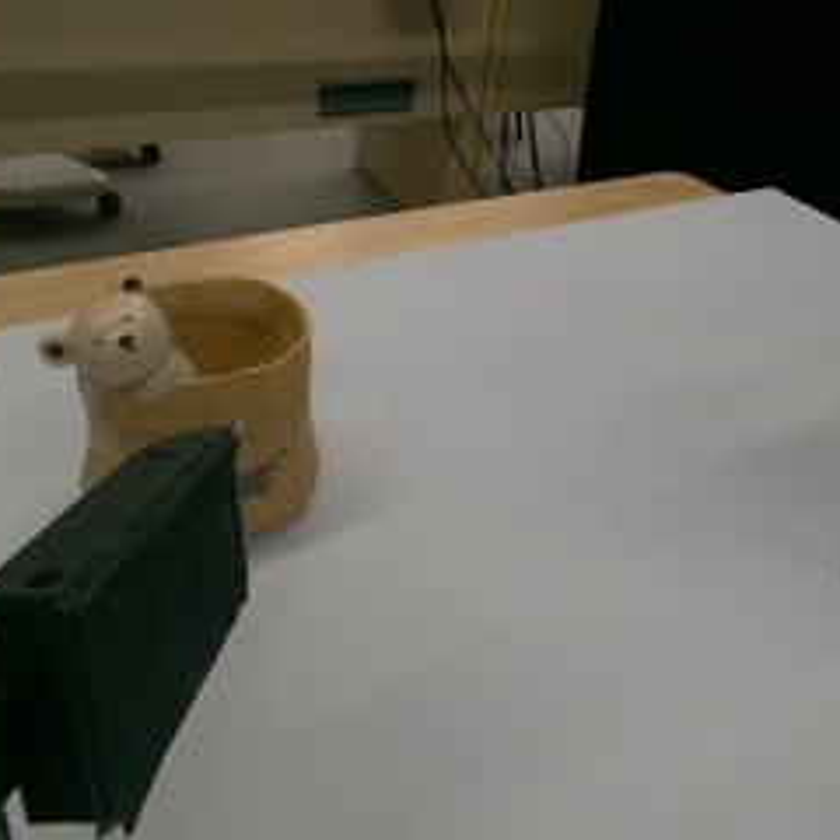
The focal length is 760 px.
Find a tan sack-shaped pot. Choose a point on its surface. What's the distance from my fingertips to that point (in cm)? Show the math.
Where the fingertips would meet: at (534, 470), depth ≈ 11.4 cm
Tan sack-shaped pot: at (145, 341), depth ≈ 21.8 cm
Ahead = object depth - fingertip depth = 21.8 - 11.4 = 10.4 cm
Right of the fingertips ≈ -10.3 cm
Down from the fingertips ≈ -3.0 cm
Total distance = √(ahead² + right² + down²) = √(10.4² + (-10.3)² + (-3.0)²) = 14.9 cm
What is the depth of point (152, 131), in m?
1.331
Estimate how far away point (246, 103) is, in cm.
138.4
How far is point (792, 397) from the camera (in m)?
0.401
